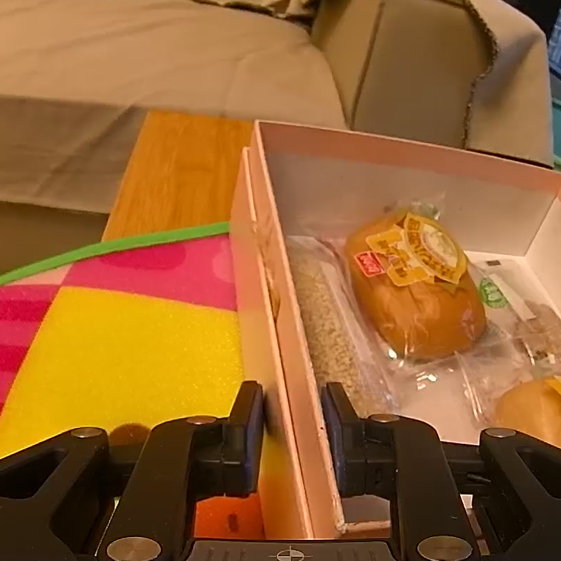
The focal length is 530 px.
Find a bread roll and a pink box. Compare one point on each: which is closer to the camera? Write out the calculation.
Bread roll: pixel (429, 317), depth ≈ 22.2 cm
Pink box: pixel (304, 177), depth ≈ 26.5 cm
Depths: 22.2 < 26.5
Answer: bread roll
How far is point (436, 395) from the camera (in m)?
0.212
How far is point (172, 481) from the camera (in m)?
0.074
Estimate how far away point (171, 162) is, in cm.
34.0
